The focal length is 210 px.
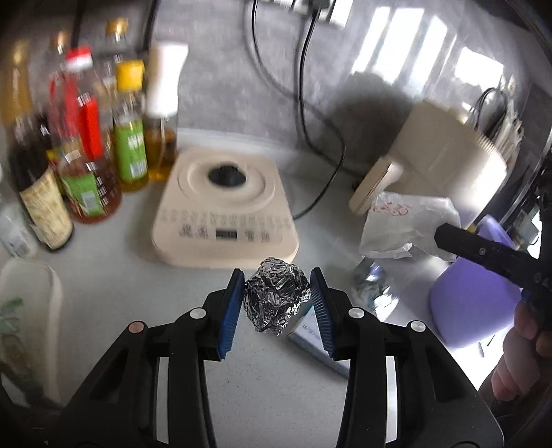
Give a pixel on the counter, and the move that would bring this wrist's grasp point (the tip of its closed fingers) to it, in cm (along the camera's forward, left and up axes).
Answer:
(114,293), offset (3.5, 16.8, -4.1)

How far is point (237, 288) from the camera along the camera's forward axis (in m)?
0.105

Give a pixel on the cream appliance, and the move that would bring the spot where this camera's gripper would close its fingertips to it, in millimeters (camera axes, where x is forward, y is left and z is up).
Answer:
(441, 155), offset (101, -246, 133)

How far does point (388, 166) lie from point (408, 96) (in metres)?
0.215

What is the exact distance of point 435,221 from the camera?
121 mm

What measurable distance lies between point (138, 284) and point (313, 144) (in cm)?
37.3

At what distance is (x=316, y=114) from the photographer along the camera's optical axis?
0.347 meters

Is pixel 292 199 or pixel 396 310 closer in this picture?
pixel 396 310

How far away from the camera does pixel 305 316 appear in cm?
18.8

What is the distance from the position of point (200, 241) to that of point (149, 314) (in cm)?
9.7

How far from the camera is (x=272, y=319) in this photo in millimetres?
110

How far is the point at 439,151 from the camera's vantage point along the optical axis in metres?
0.234

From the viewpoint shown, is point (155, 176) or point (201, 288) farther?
point (155, 176)

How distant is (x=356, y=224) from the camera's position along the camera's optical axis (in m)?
0.360

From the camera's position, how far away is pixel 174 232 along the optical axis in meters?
0.213

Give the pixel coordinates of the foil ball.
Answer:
(276,299)

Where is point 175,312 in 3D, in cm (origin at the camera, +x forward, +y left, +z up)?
(17.9, 9.8, -9.0)

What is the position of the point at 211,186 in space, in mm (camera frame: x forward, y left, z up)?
(280, 88, 47)

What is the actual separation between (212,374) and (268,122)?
14.72 inches

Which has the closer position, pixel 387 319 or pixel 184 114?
pixel 387 319
